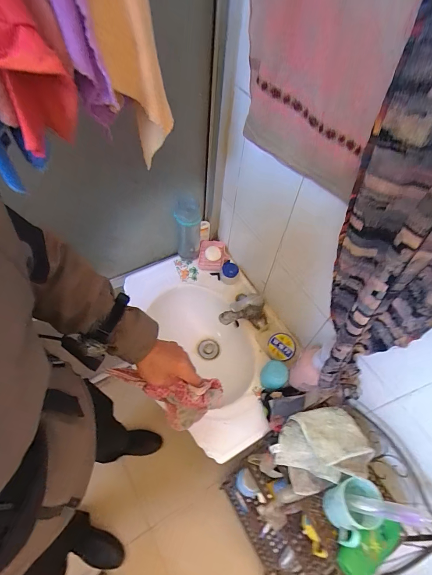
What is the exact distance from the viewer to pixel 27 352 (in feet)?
0.910

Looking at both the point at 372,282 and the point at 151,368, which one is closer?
the point at 372,282

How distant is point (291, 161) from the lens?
1.825 feet

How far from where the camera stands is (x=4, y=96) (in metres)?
0.415

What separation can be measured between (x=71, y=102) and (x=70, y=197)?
1.126ft

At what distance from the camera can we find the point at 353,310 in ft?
1.665

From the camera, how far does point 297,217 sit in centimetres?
69.0

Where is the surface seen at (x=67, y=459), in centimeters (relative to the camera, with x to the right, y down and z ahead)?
(-18.9, 21.9, 39.3)

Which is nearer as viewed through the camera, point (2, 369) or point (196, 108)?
point (2, 369)

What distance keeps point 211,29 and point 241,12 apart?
0.097 metres

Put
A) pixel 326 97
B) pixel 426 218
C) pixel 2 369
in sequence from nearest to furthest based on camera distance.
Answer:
pixel 2 369 → pixel 426 218 → pixel 326 97

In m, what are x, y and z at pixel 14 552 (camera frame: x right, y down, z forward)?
(-0.206, 0.272, 0.316)

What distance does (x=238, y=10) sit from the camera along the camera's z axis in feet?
1.833

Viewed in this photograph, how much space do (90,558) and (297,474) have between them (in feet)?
2.945

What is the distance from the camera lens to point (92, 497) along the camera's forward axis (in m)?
1.152

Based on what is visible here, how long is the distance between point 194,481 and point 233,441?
2.192 ft

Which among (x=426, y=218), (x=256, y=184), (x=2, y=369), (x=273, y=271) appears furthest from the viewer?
(x=273, y=271)

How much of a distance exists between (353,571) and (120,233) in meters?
0.896

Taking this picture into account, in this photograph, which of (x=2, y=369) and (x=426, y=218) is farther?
(x=426, y=218)

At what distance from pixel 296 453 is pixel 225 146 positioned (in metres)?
0.756

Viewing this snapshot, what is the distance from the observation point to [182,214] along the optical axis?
84.4 cm

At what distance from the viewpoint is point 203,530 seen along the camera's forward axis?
1.144 metres

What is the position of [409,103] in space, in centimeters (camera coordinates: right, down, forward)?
(22.3, -21.3, 35.6)
